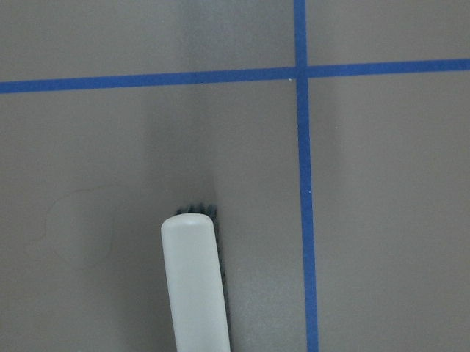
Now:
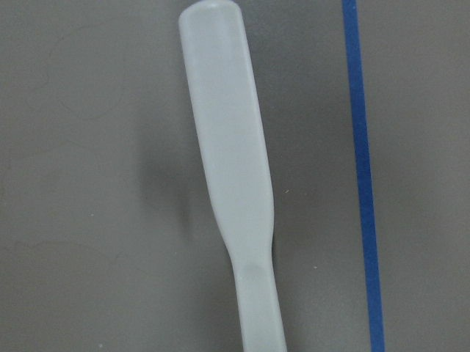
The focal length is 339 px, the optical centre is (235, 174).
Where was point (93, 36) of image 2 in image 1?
[86, 198]
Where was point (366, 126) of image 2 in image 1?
[314, 290]
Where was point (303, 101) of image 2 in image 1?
[263, 266]
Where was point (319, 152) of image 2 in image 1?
[274, 309]
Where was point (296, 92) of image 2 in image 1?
[258, 258]
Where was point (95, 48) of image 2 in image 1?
[87, 209]
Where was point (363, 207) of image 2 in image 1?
out of view
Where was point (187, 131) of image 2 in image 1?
[164, 285]
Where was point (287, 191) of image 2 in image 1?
[246, 340]
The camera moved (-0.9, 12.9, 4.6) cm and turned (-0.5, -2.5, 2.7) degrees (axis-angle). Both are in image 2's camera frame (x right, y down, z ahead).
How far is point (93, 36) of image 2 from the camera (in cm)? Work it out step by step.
Match in image 1: (86, 198)
Lens distortion: small
With the camera's turn undone = (86, 198) rotated by (0.5, 2.5, -2.7) degrees = (105, 201)
Parallax in y = 201 - 36 = 165 px
Pixels from centre = 201 - 174 = 27 px
Depth = (focal length * move down - pixels from centre * move ahead) / parallax = (339 * 12.9 - 27 * 4.6) / 165 = (4373.1 - 124.2) / 165 = 4248.9 / 165 = 25.8 cm
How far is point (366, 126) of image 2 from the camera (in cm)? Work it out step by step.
Match in image 1: (314, 290)
Lens distortion: small
With the camera's turn undone = (314, 290) rotated by (0.5, 2.5, -2.7) degrees = (335, 284)
Parallax in y = 284 - 126 = 158 px
Pixels from centre = 284 - 174 = 110 px
Depth = (focal length * move down - pixels from centre * move ahead) / parallax = (339 * 12.9 - 110 * 4.6) / 158 = (4373.1 - 506) / 158 = 3867.1 / 158 = 24.5 cm
